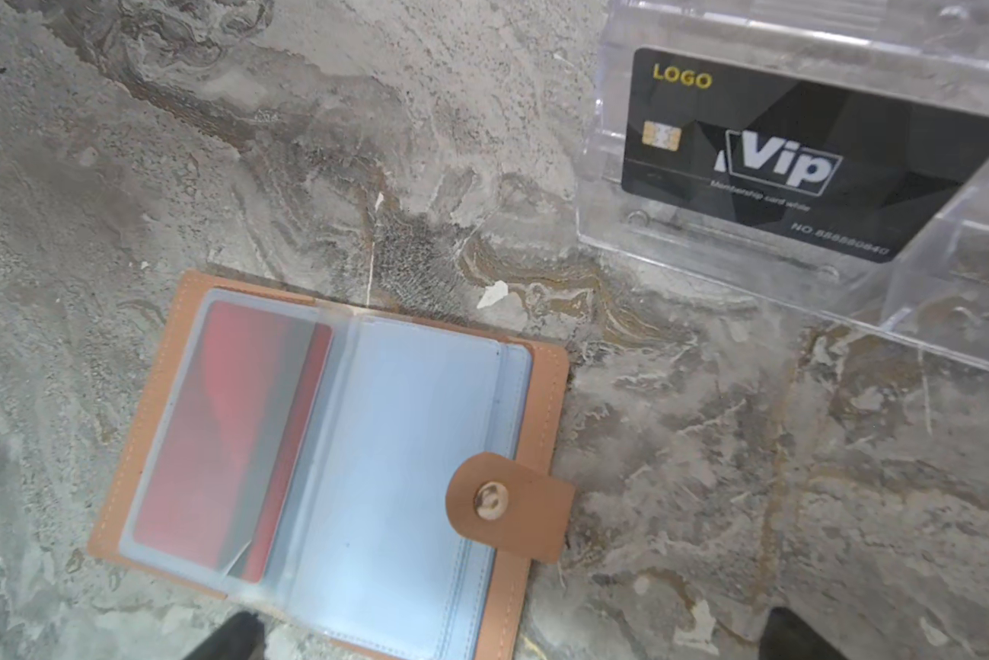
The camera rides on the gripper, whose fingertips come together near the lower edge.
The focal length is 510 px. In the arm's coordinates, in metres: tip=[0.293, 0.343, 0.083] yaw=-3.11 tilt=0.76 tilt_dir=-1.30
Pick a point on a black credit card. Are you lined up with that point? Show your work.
Black credit card: pixel (831, 167)
Going straight down, the gripper lands at: (568, 585)
Gap right in the image: about 0.079 m
Gap up in the image: about 0.107 m
Image right, in the arm's axes = (cos(yaw), sin(yaw)) = (cos(-3.11), sin(-3.11)) = (-1.000, -0.032)
Image up, in the arm's axes = (-sin(yaw), cos(yaw)) = (0.032, -1.000)
Move = gap right * image right + gap up * image up = 0.079 * (-1.000, -0.032) + 0.107 * (0.032, -1.000) = (-0.076, -0.110) m
Goal = tip + move = (0.293, 0.343) + (-0.076, -0.110) = (0.217, 0.233) m
Length of the move = sqrt((-0.076)^2 + (-0.110)^2) = 0.134 m
Lined up (within 0.02 m)? 0.134 >= 0.02, so no
